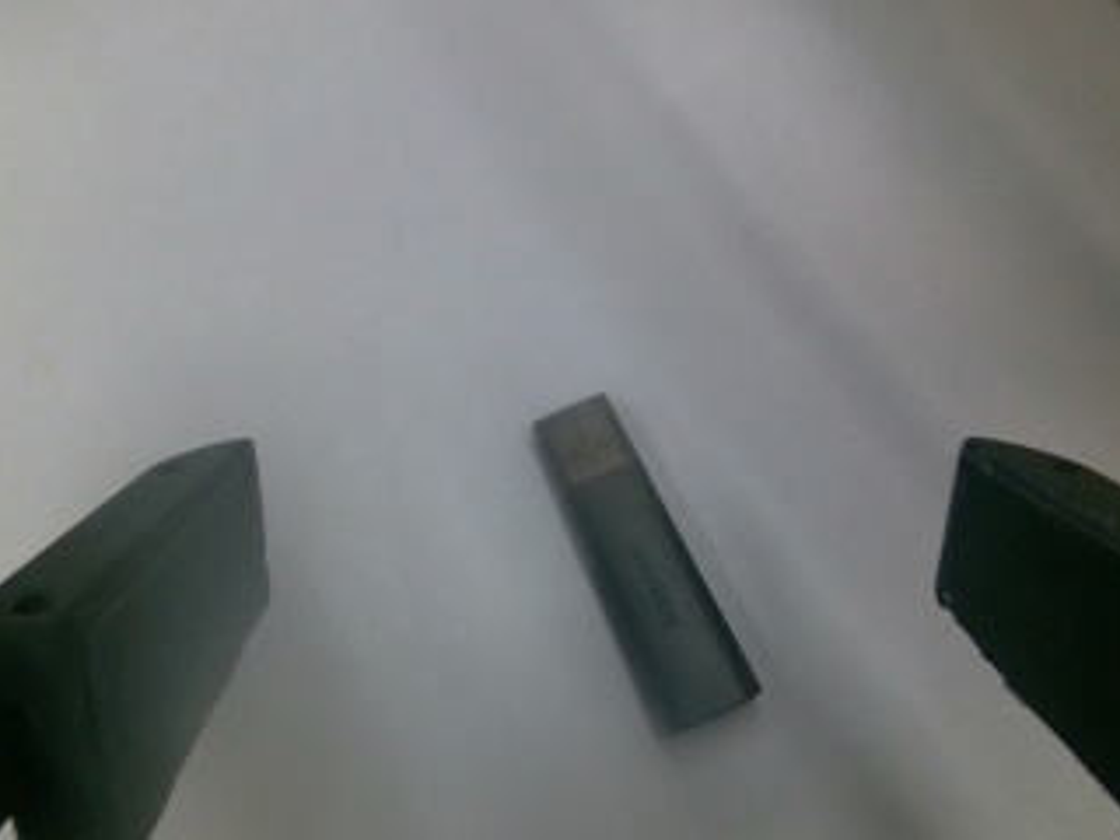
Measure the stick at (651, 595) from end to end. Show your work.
True span ≈ 6.2 cm
Endpoints: (559, 410), (714, 720)
Span in pixels = sqrt((714 - 559)^2 + (720 - 410)^2) = 347 px
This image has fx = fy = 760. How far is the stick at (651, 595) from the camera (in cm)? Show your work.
Depth = focal length * true span / span in pixels = 760 * 6.2 / 347 = 13.6 cm
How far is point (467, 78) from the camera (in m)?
0.184
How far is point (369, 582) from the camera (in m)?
0.147
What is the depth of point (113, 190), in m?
0.182
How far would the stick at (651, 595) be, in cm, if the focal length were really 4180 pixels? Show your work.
Depth = focal length * true span / span in pixels = 4180 * 6.2 / 347 = 74.7 cm
